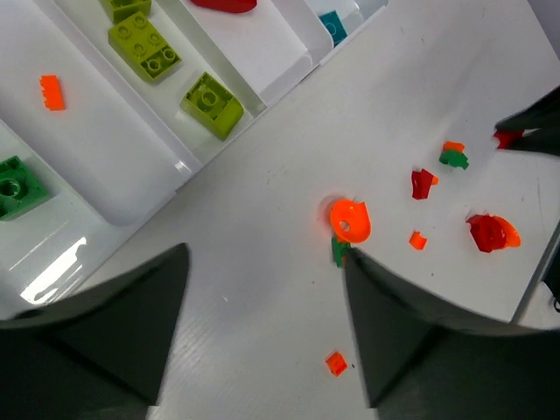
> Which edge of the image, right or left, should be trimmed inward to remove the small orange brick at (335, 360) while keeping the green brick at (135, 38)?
Right.
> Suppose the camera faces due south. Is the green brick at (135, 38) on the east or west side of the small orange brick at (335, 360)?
East.
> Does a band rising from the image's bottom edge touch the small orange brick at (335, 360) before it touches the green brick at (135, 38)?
Yes.
